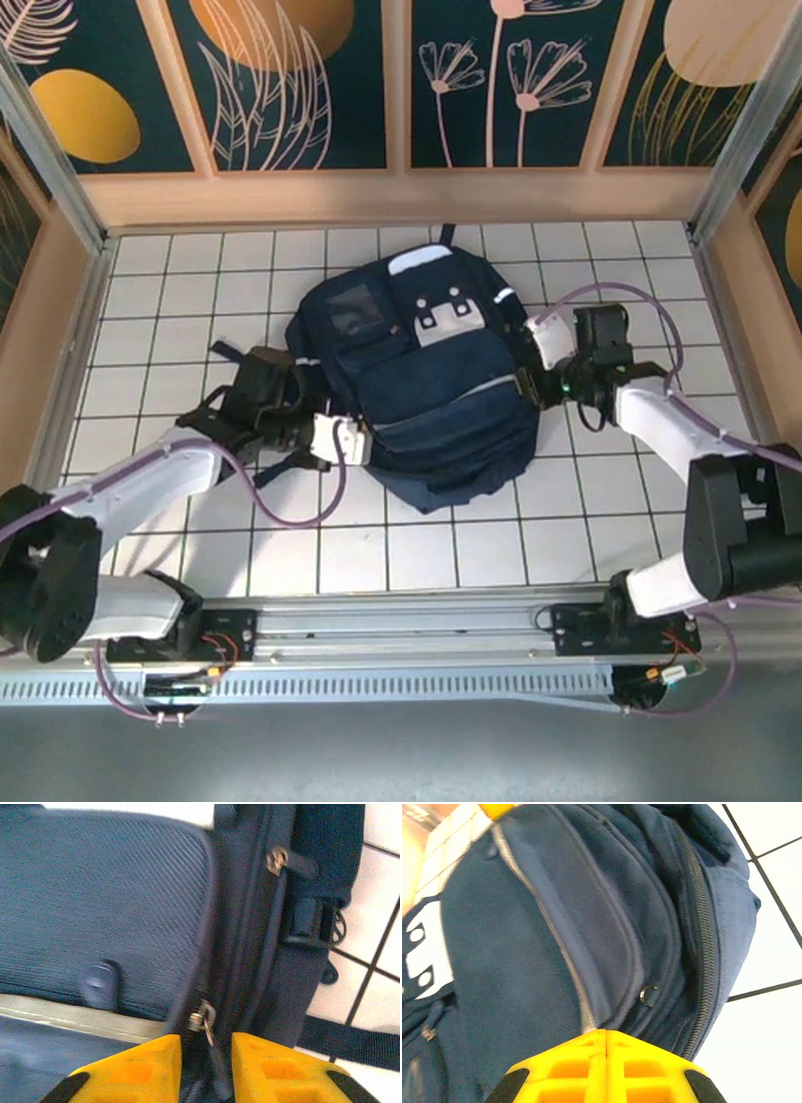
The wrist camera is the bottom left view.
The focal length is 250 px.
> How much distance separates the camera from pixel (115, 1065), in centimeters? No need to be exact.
Pixel (115, 1065) is at a depth of 7 cm.
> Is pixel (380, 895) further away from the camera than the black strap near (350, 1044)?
Yes.
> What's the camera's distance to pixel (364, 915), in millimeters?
The distance from the camera to pixel (364, 915) is 191 mm.
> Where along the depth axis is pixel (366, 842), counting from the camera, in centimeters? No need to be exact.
Pixel (366, 842) sits 21 cm from the camera.
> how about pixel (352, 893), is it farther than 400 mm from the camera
No.
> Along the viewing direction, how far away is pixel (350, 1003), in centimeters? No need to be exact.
Measured from the camera, pixel (350, 1003) is 18 cm away.
